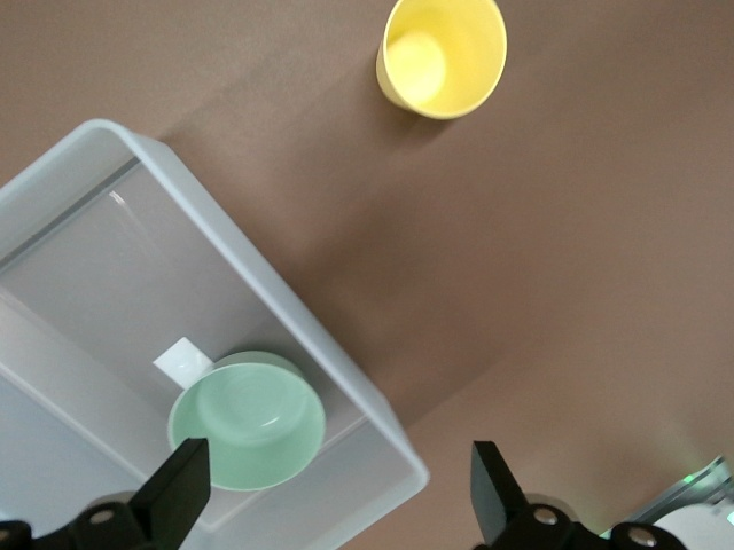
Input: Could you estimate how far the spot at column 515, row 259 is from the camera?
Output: 0.404 meters
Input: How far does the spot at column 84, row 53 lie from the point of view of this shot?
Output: 0.299 meters
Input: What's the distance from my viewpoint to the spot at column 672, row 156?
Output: 0.401 meters
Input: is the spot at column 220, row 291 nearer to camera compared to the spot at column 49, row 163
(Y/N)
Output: N
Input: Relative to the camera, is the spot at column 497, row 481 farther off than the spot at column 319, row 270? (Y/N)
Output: N
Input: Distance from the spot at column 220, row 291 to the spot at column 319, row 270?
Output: 0.082 meters
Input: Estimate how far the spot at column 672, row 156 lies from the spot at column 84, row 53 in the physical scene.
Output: 0.482 meters
